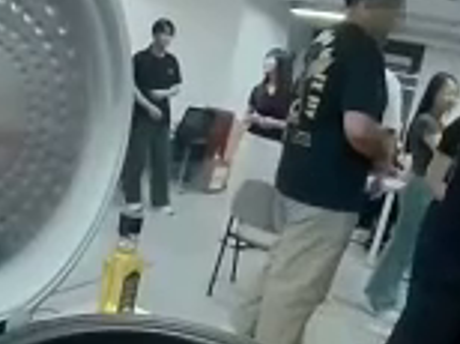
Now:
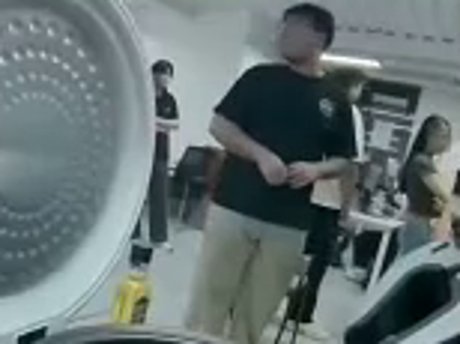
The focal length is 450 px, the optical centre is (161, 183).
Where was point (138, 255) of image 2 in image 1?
[127, 225]
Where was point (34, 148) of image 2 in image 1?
out of view
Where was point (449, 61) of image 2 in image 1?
[454, 19]
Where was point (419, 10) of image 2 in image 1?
out of view
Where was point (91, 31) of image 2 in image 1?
out of view
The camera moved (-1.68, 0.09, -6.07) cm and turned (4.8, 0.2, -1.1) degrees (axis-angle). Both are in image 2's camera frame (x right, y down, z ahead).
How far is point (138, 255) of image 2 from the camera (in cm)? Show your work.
Same point in image 1: (127, 225)
Lens distortion: small
Without the rotation = (127, 225) rotated by (-4.8, -0.2, 1.1) degrees = (124, 263)
Disparity in x = 124 − 138 = -14 px
Pixels from centre = 124 − 161 = -37 px
Depth = (focal length × move right − pixels from centre × move ahead) ÷ disparity = (450 × (-1.68) − (-37) × (-6.07)) ÷ (-14) = (-756 − 224.59) ÷ (-14) = -980.59 ÷ (-14) = 70.0 cm
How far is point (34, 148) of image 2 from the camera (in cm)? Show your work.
Same point in image 1: out of view, so can't triangulate
Estimated depth ≈ 31.1 cm
